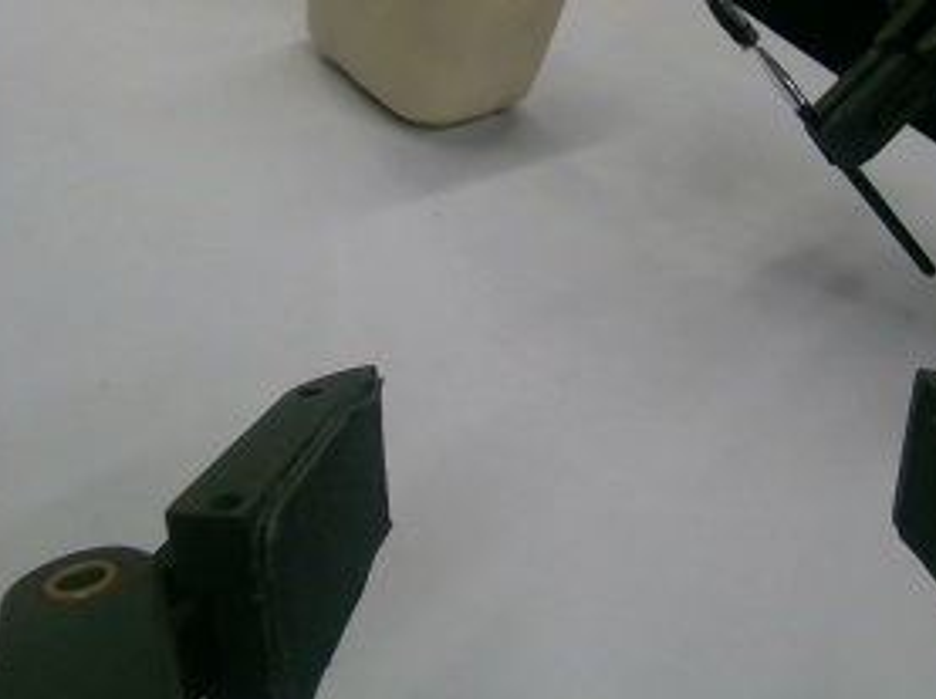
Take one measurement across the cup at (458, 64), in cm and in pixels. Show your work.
True size ≈ 9.0 cm
Opposite edges: (329, 64), (542, 64)
Apparent size = 542 - 329 = 213 px
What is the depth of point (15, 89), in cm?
23.5
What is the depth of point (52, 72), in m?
0.245
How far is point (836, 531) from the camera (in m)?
0.249
